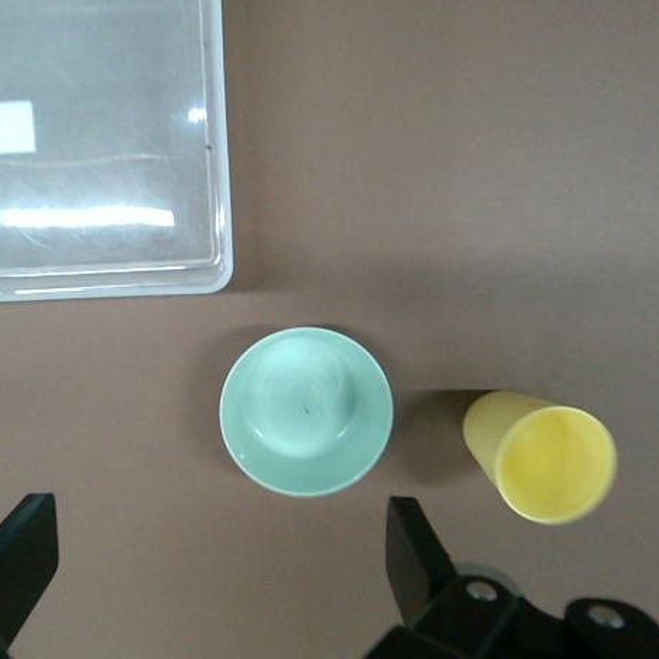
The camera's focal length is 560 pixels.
Input: Taking the yellow cup as zero, is the gripper's sideways error toward the camera's left or right?
1. right
2. left
Output: 2
Input: Is the statement 'the yellow cup is to the left of the gripper, as the camera sees it' false or true?
1. true
2. false
Output: 2
